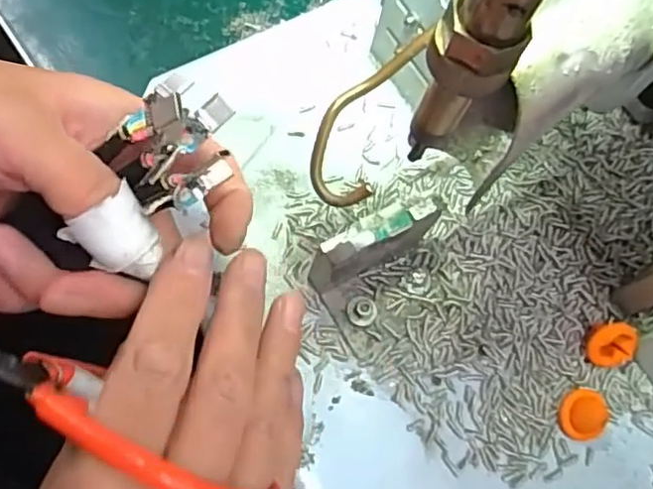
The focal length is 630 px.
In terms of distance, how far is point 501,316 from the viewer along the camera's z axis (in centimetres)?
26.3

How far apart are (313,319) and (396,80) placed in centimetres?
12.2

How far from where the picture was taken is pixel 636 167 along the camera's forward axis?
0.298 meters

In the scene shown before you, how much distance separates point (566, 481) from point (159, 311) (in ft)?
0.575

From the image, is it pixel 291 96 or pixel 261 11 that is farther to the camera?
pixel 261 11

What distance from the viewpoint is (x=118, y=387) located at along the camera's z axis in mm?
158

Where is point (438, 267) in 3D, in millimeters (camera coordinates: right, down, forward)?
(47, 10, 267)

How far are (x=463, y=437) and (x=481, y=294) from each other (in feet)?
0.195

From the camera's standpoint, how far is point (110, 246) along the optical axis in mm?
178

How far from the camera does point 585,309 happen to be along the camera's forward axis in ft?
0.884

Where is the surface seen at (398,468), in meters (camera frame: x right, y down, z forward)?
(0.027, 0.086, 0.238)

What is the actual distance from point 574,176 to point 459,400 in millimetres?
119

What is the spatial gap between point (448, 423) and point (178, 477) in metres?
0.127

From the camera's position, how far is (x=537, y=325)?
0.868 ft

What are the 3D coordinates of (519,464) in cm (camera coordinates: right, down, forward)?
(7.5, 8.6, 24.5)

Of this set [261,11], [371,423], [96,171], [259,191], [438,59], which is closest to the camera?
[438,59]

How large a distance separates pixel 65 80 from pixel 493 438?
0.661ft

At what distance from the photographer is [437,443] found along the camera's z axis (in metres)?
0.243

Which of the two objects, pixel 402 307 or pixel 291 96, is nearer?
pixel 402 307

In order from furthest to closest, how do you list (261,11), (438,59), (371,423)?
1. (261,11)
2. (371,423)
3. (438,59)

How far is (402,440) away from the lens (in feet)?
0.795

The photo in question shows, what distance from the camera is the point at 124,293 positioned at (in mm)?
185

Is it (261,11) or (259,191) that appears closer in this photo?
(259,191)
